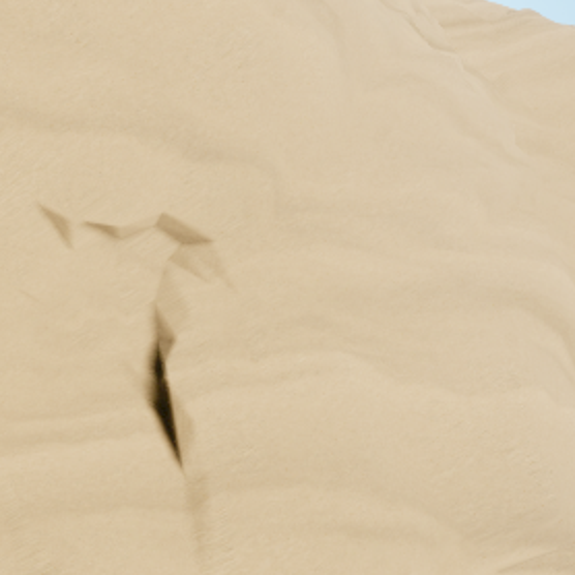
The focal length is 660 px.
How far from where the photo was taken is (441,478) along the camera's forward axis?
282 inches

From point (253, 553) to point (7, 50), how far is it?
213 inches

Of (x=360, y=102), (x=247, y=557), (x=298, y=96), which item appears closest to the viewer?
(x=247, y=557)

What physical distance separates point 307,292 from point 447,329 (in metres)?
1.64

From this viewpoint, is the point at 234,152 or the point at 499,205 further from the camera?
the point at 499,205

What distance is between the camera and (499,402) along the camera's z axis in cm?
735

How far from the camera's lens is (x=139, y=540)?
21.2ft

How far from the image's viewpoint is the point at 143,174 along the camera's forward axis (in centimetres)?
677

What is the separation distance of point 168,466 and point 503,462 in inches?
135

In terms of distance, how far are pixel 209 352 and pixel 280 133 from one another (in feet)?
8.40

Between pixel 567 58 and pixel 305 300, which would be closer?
pixel 305 300

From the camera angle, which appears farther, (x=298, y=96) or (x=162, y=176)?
(x=298, y=96)

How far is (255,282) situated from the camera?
7369 mm

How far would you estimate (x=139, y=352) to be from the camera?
24.8ft

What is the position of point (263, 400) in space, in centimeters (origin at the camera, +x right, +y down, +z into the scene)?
(-27, 109, 682)

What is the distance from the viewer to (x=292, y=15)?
7.15 meters

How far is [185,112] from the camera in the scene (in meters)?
6.82

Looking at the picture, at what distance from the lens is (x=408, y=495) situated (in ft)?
22.5

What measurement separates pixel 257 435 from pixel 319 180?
2.96 m

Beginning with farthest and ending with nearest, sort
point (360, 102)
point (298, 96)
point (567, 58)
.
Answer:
point (567, 58) → point (360, 102) → point (298, 96)

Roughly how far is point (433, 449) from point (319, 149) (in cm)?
351

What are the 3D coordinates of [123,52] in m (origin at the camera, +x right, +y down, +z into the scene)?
(-1.71, -2.44, 6.50)

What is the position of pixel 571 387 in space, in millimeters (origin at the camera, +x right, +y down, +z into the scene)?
(3214, 1088, 8001)
